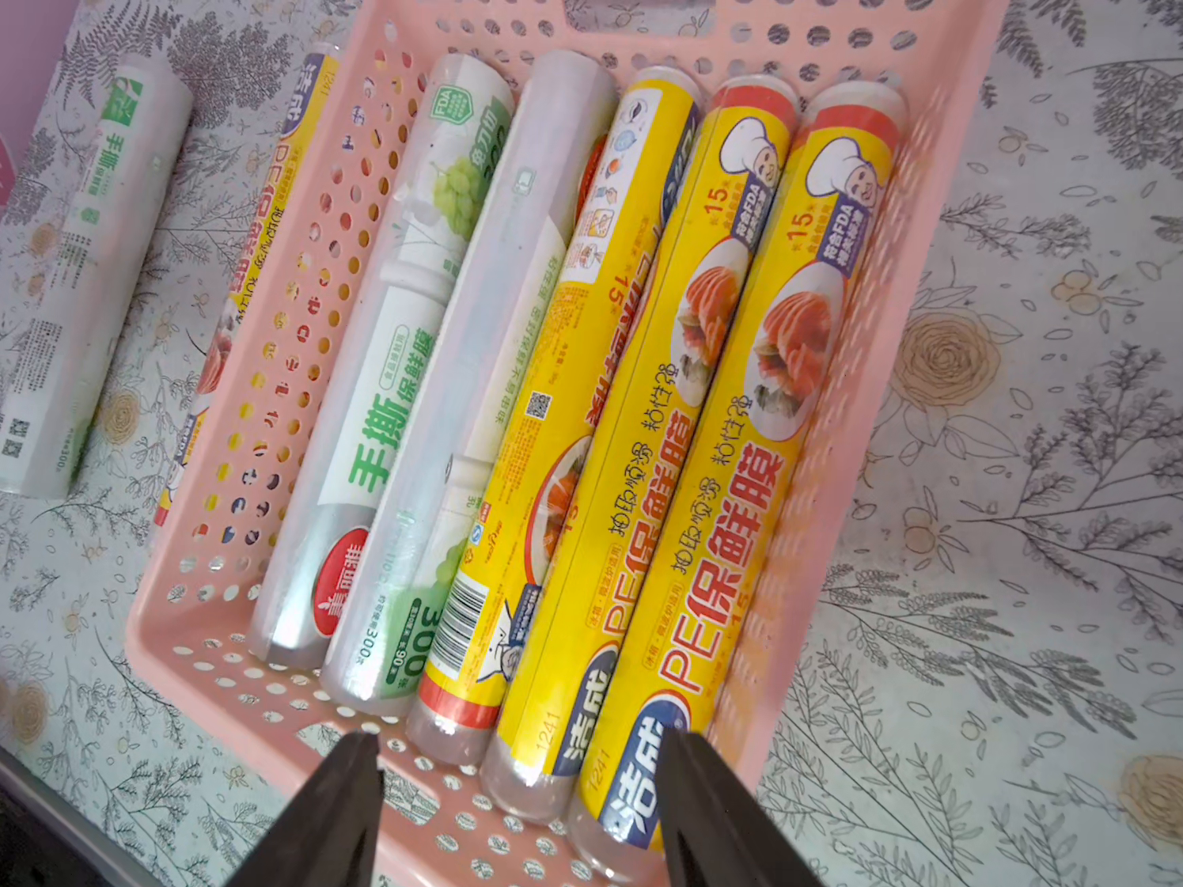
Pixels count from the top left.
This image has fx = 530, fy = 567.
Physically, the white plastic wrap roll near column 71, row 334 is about thirty centimetres in length.
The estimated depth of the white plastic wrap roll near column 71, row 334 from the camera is thirty-seven centimetres.
